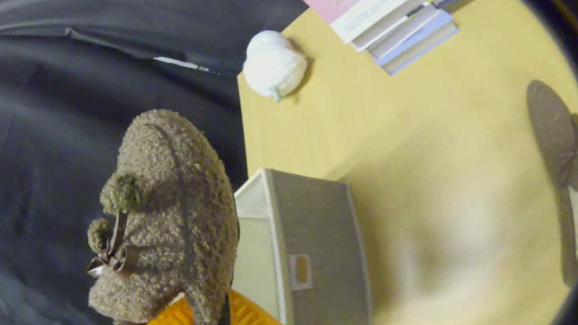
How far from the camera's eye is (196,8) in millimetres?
597

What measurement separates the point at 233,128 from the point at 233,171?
0.532 feet

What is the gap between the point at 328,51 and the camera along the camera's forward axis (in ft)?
1.651

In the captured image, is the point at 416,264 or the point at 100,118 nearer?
the point at 416,264

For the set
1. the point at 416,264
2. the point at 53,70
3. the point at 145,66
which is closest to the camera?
the point at 416,264

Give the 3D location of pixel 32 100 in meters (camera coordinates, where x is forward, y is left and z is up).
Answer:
(0.413, 0.603, 0.211)

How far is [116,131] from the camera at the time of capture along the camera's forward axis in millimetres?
550

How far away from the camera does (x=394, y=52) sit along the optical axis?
1.129 ft

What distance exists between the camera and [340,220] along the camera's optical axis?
34.2 cm

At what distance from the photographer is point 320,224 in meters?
0.305

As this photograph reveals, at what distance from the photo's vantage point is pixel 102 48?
588 millimetres

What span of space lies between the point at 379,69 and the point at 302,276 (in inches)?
14.73

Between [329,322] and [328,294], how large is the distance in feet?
0.120

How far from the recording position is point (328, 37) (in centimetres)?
50.8

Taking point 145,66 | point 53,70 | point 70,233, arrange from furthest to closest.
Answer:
point 145,66, point 53,70, point 70,233

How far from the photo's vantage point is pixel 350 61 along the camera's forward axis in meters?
0.456

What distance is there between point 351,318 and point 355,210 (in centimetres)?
17.9

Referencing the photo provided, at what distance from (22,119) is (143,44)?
441 mm

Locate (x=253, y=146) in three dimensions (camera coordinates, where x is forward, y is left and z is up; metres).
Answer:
(0.633, 0.084, 0.045)

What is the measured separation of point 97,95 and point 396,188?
0.714 m

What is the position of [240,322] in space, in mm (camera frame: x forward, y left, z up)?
(92, 16, -77)

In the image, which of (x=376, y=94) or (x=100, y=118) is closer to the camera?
(x=376, y=94)

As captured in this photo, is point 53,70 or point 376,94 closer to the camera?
point 376,94
